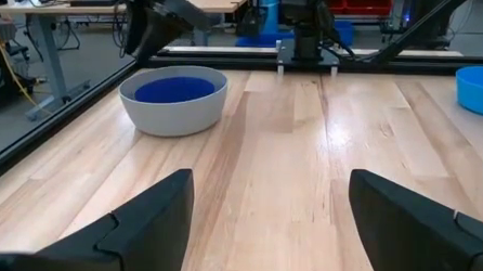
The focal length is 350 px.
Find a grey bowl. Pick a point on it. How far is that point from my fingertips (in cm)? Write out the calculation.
Where the fingertips would meet: at (274, 188), depth ≈ 11.0 cm
Grey bowl: at (173, 114), depth ≈ 47.5 cm
Forward = object depth - fingertip depth = 47.5 - 11.0 = 36.5 cm
Right of the fingertips ≈ -10.3 cm
Down from the fingertips ≈ -3.6 cm
Total distance = √(forward² + right² + down²) = √(36.5² + (-10.3)² + (-3.6)²) = 38.1 cm
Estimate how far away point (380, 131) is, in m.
0.500
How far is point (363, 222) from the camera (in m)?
0.097
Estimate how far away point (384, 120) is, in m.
0.527
